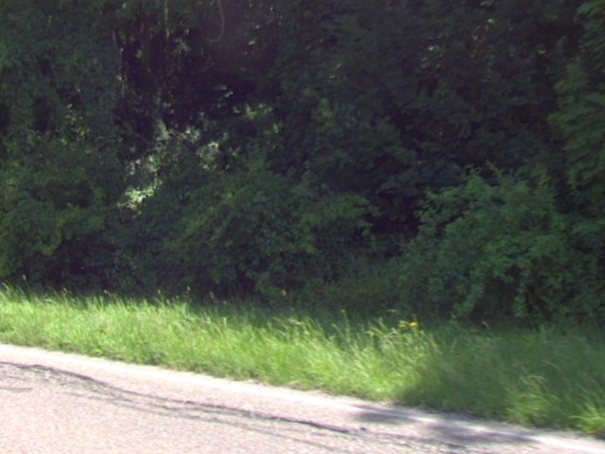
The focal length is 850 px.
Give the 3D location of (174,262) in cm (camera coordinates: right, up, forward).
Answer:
(-201, -54, 1328)

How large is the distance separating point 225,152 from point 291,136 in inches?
71.8

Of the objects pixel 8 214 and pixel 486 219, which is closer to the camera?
pixel 486 219

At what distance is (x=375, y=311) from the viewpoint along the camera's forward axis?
10533 millimetres

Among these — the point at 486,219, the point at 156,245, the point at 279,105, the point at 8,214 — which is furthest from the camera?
the point at 279,105

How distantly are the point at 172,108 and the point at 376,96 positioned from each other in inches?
269

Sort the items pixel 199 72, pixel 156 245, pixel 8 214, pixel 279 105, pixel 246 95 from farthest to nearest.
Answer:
pixel 199 72 → pixel 246 95 → pixel 279 105 → pixel 156 245 → pixel 8 214

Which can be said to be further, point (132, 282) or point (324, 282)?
point (132, 282)

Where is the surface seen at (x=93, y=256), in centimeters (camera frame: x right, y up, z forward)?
(-330, -46, 1318)

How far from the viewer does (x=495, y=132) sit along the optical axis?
12127 millimetres

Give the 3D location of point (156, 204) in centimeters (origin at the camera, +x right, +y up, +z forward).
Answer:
(-280, 41, 1608)

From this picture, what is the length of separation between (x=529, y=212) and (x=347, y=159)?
9.81ft

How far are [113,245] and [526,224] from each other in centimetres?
648

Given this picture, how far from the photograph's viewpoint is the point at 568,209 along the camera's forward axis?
10647 millimetres

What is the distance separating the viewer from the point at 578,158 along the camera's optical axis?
38.0ft

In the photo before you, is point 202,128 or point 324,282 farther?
point 202,128

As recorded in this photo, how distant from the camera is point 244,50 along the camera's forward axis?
21.0 metres

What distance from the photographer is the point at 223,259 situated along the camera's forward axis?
11.5m

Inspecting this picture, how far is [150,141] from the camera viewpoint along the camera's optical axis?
17645 millimetres

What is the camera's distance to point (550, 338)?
8.04m

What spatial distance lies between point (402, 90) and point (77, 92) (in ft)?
18.0

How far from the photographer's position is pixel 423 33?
1265cm

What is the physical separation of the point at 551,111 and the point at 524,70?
738 mm
